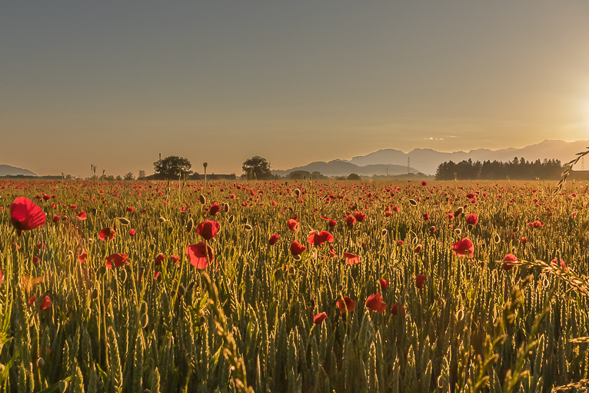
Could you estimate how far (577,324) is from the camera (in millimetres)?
2296

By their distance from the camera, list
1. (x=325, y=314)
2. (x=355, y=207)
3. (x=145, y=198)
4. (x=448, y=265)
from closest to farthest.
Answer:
1. (x=325, y=314)
2. (x=448, y=265)
3. (x=355, y=207)
4. (x=145, y=198)

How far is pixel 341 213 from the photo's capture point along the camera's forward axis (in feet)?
20.6

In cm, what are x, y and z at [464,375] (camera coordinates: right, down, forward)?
(53, 56, 158)

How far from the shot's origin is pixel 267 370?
5.89ft

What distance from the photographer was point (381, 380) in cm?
170

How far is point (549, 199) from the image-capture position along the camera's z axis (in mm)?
6671

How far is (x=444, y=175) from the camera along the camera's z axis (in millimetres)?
59748

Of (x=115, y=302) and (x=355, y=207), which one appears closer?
(x=115, y=302)

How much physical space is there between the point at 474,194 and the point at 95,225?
5.87 meters

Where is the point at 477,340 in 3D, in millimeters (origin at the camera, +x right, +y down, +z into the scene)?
(815, 641, 2241)

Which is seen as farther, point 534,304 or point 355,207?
point 355,207

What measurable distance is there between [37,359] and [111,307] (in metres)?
0.43

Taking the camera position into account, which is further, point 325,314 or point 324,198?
point 324,198

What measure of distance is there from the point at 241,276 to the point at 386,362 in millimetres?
1211

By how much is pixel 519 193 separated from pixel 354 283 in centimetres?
836

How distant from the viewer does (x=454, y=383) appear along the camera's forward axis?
75.7 inches

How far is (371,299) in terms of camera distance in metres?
2.17

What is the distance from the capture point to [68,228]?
4453mm

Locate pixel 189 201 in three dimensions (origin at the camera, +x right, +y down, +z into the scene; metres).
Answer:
(-1.51, 0.08, 7.26)

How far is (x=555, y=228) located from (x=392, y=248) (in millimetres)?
2650

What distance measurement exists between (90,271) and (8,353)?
1011mm

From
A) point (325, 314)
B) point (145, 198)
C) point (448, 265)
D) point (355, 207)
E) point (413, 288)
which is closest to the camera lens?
point (325, 314)
